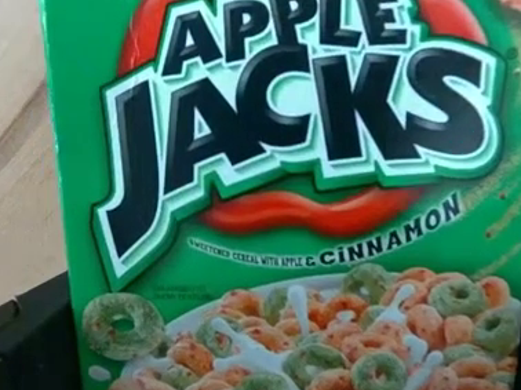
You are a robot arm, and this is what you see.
Operator here: in the gripper camera, should I jog up or down to aim at the green packet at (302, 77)?
up
